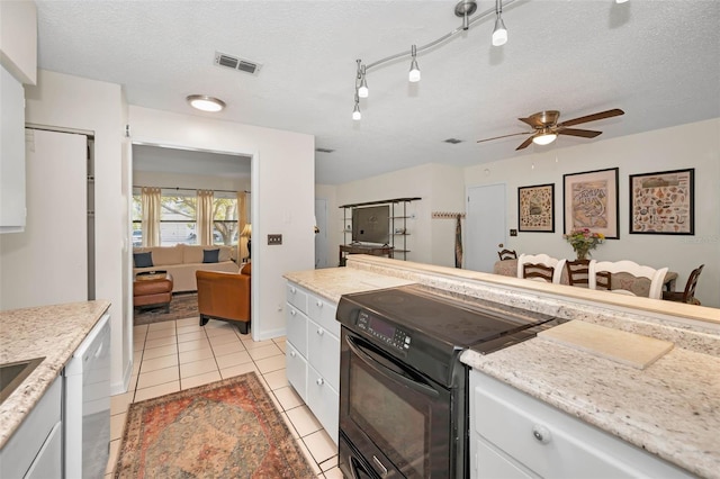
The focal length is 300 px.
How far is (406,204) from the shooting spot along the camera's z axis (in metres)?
5.69

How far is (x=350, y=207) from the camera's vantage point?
7309mm

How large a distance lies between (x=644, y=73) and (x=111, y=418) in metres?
4.42

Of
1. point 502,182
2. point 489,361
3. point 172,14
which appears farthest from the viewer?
point 502,182

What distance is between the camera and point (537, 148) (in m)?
4.26

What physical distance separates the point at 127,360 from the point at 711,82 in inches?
201

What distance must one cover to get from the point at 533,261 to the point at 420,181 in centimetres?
243

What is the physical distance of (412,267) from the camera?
7.06ft

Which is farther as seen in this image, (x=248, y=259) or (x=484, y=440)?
(x=248, y=259)

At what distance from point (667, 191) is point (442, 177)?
284cm

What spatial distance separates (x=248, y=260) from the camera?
6434mm

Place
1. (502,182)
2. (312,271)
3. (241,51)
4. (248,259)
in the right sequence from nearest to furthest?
(241,51) < (312,271) < (502,182) < (248,259)

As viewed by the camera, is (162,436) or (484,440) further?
(162,436)

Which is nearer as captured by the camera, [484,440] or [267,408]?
[484,440]

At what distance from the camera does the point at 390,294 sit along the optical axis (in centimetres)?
162

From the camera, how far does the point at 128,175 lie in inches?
101

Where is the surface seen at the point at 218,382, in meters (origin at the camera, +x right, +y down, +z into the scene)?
(-1.15, 1.17, 2.42)

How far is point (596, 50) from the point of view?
1882 mm

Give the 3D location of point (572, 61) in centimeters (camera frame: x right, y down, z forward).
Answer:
(143, -121, 202)

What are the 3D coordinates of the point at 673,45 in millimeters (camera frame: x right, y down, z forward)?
(1917, -1187, 1825)

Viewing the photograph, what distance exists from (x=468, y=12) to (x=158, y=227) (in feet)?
22.5

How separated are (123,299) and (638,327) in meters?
3.14

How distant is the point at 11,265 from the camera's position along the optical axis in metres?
1.95
